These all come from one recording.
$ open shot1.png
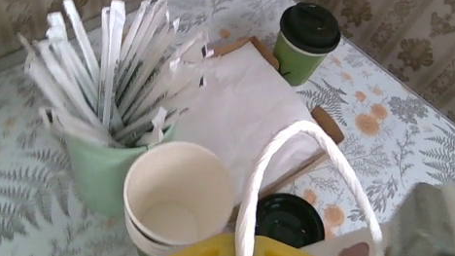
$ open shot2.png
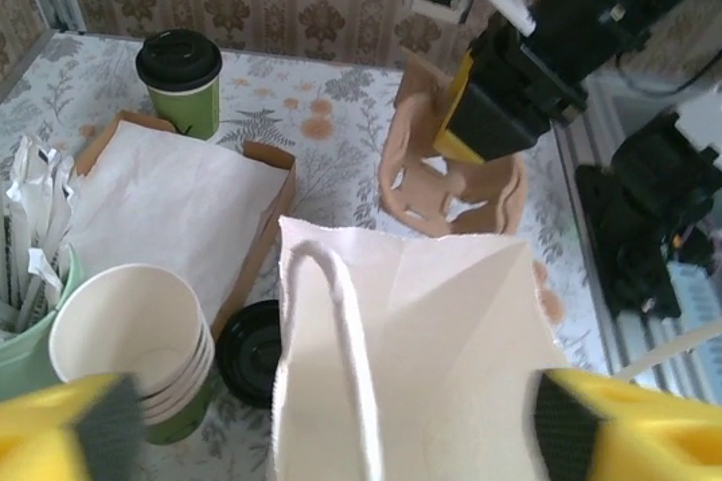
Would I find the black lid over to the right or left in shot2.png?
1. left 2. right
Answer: 1. left
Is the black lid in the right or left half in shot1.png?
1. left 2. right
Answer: 2. right
